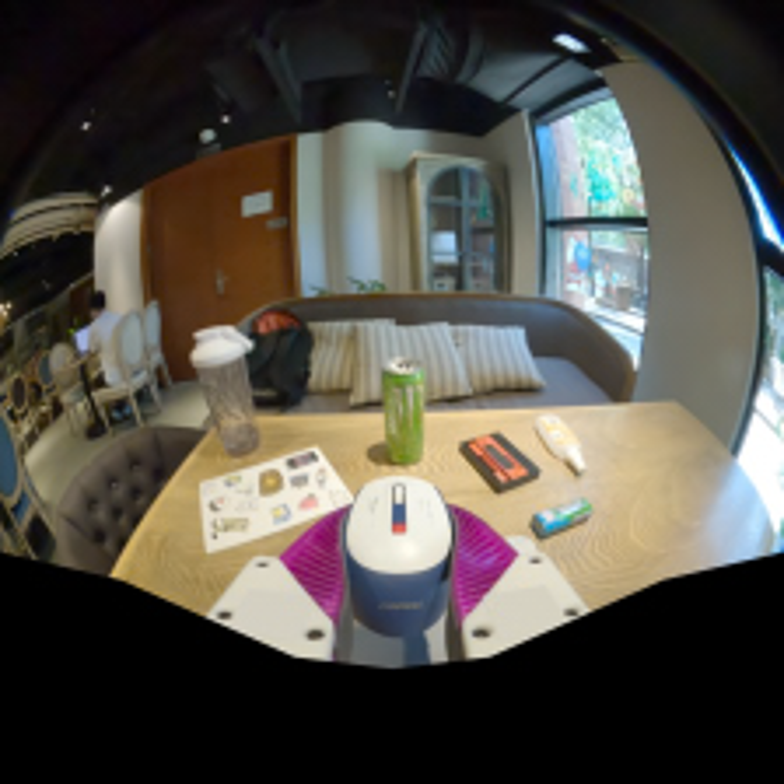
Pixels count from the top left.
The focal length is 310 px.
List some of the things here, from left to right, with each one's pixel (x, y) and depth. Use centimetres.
1. clear shaker bottle: [218, 358]; 40.3 cm
2. black backpack: [281, 348]; 133.7 cm
3. white sticker sheet: [299, 488]; 41.3 cm
4. striped pillow: [334, 341]; 140.9 cm
5. green beverage can: [400, 379]; 40.3 cm
6. striped pillow: [432, 348]; 128.4 cm
7. glass door cabinet: [456, 204]; 233.5 cm
8. striped pillow: [495, 358]; 123.8 cm
9. green blue battery pack: [547, 523]; 30.8 cm
10. white glue bottle: [554, 432]; 48.1 cm
11. gray sofa: [579, 362]; 130.2 cm

